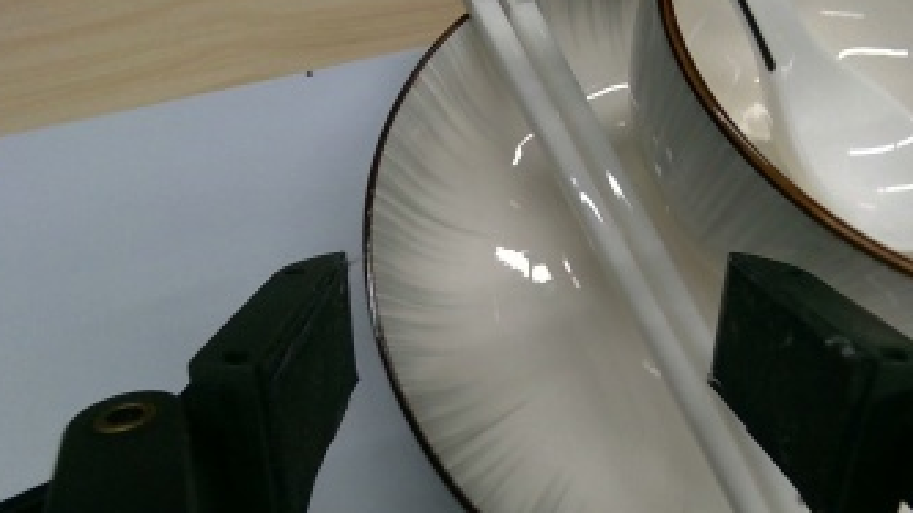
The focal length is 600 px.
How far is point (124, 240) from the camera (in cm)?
15.9
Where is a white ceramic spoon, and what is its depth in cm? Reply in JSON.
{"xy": [865, 163], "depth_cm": 14.0}
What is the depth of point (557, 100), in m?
0.154
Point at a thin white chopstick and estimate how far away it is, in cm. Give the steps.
Pixel: (711, 423)
Opposite edges: (625, 298), (674, 272)
Size in pixels = √((674 - 625)² + (298 - 272)²) = 55 px
Physical size ≈ 1.4 cm
Depth = focal length × physical size / size in pixels = 600 × 1.4 / 55 = 15.3 cm
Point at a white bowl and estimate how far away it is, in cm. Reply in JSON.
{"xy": [541, 410], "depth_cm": 14.3}
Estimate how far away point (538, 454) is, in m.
0.136
